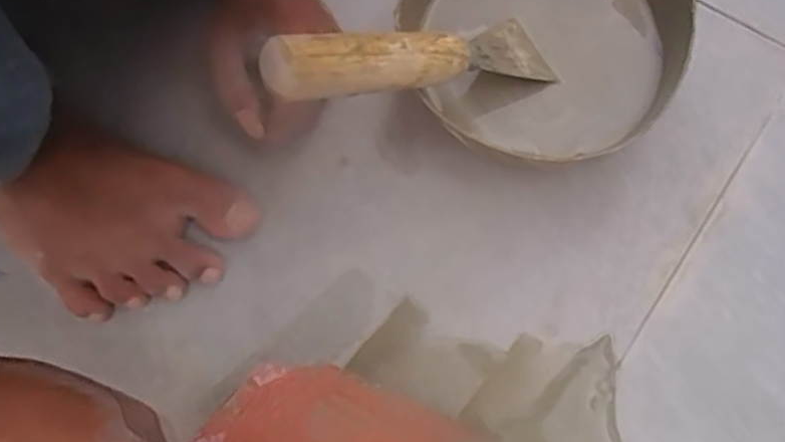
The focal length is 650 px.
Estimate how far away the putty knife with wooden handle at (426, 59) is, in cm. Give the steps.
Edge pixels: (260, 71), (540, 52)
True span ≈ 16.1 cm
Apparent span = √((540 − 260)² + (71 − 52)²) = 281 px
Depth = focal length × true span ÷ apparent span = 650 × 16.1 ÷ 281 = 37.2 cm
